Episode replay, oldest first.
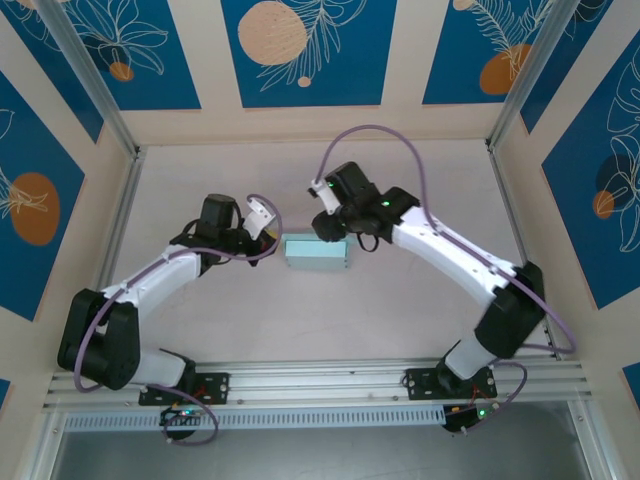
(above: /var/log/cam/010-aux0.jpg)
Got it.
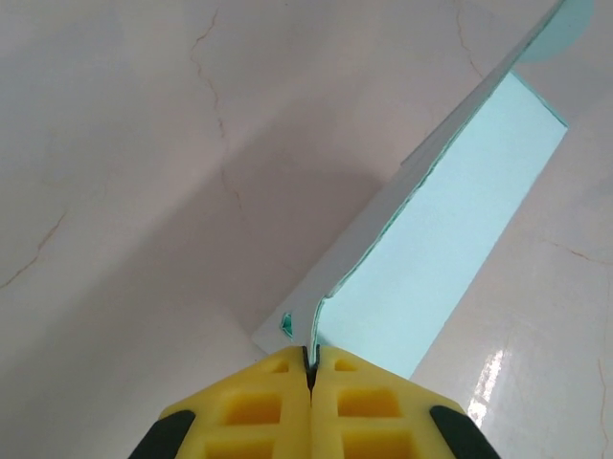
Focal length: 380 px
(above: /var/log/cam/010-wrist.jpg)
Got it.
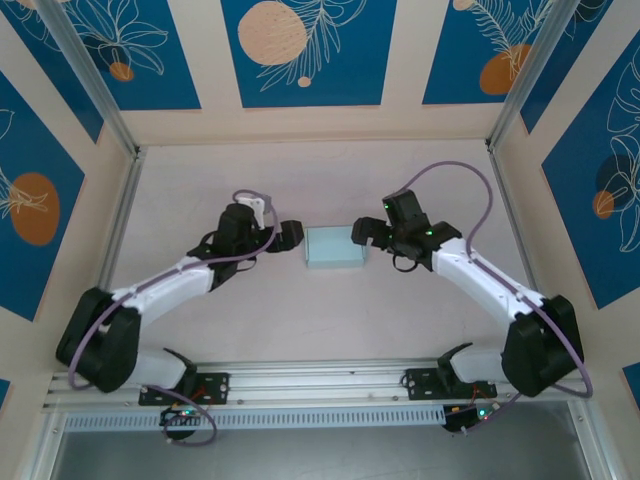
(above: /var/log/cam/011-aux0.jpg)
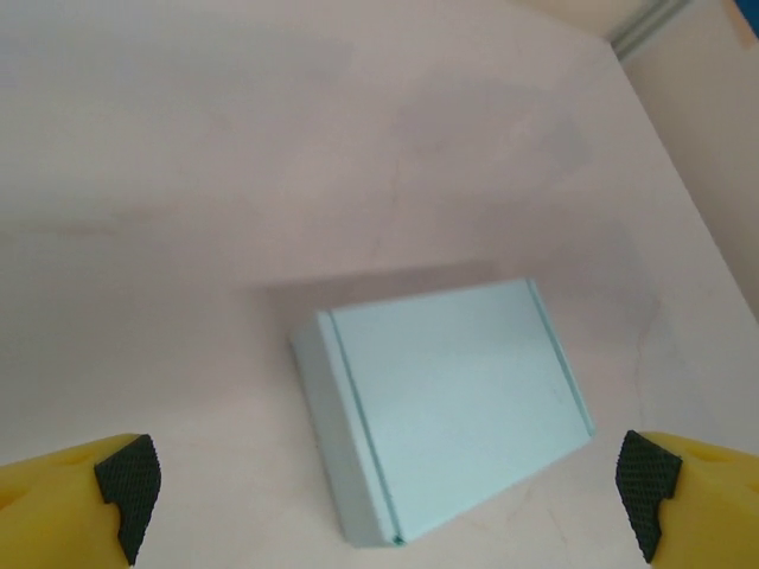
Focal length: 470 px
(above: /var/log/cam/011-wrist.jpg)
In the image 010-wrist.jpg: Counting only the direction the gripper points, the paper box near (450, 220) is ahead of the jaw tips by 5.3 cm.
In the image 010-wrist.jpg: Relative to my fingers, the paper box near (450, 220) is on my right.
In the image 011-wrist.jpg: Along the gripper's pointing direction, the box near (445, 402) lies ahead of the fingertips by 10.9 cm.
